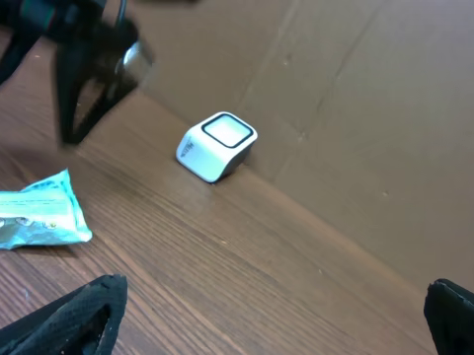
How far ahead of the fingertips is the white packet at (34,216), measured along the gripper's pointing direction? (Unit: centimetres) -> It's 15.9cm.
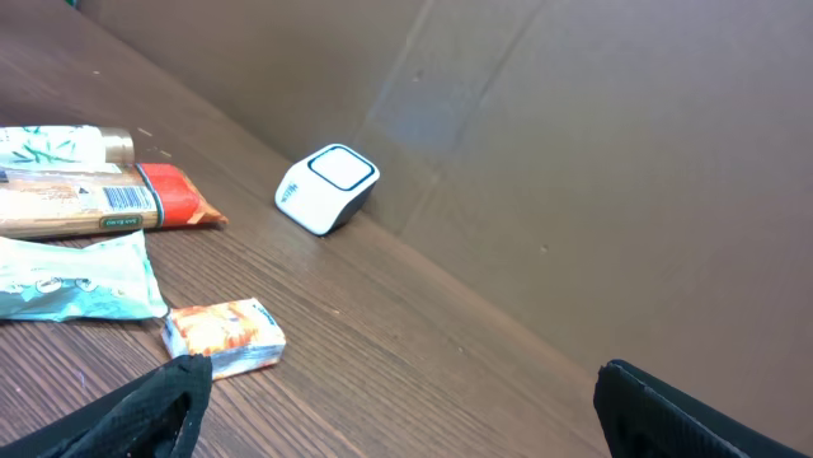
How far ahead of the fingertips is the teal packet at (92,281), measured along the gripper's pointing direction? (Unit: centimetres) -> It's 15.8cm.
